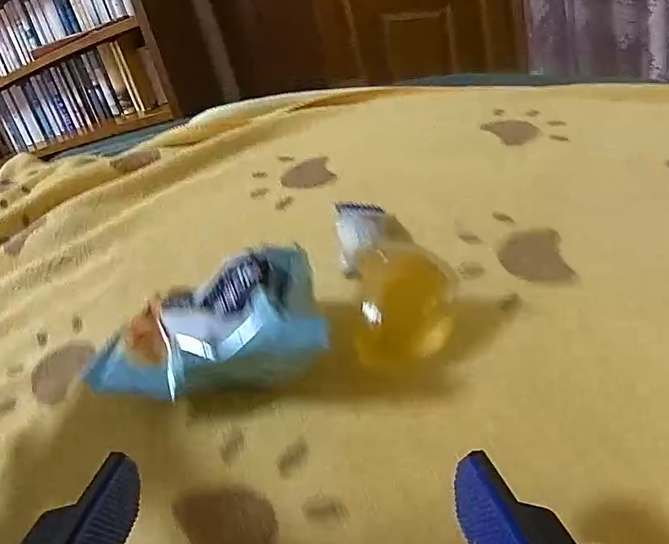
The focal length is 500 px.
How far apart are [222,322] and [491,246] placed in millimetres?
139

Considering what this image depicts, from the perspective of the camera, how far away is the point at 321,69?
1276 millimetres

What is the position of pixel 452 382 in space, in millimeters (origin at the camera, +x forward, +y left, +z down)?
(187, -46, 42)

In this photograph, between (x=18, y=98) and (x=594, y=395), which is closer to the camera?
(x=594, y=395)

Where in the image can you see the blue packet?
[217, 324]

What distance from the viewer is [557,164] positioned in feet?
0.956

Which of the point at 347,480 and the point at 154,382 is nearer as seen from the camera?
the point at 347,480

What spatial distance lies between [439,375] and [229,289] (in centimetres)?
8.9

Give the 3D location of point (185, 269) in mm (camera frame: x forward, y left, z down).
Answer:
(280, 85, -3)

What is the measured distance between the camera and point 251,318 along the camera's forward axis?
17.6 cm

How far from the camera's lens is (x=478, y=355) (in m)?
0.194

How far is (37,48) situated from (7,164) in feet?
3.298

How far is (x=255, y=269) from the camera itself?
19.5 cm

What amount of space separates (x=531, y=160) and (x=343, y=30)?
105.8 cm

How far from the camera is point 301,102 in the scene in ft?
1.374

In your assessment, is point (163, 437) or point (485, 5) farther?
point (485, 5)

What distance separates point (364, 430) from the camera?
0.178 m

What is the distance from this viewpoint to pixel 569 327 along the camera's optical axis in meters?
0.195

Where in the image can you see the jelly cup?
(408, 308)
